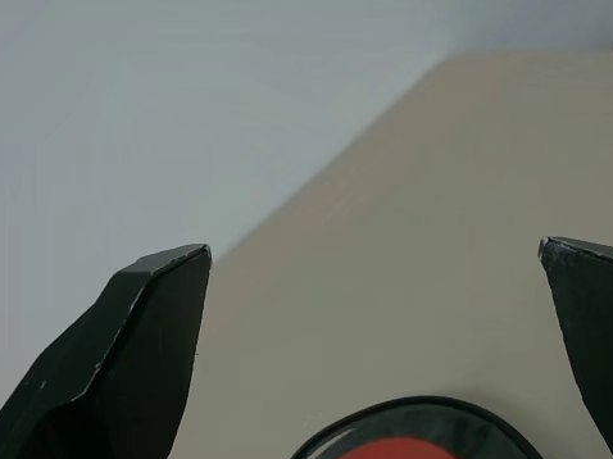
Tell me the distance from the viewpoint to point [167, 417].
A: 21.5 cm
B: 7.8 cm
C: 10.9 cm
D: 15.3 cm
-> B: 7.8 cm
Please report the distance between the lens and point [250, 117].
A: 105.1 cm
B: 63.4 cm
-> B: 63.4 cm
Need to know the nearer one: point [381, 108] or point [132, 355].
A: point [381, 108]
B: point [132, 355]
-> B: point [132, 355]
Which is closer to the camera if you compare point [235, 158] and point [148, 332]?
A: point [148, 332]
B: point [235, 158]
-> A: point [148, 332]
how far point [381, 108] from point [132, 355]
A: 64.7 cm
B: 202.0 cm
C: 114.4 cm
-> A: 64.7 cm
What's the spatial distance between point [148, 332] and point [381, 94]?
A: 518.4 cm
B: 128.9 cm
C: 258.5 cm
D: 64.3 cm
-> D: 64.3 cm
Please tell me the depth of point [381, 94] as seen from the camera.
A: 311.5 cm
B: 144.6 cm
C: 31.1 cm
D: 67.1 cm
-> D: 67.1 cm
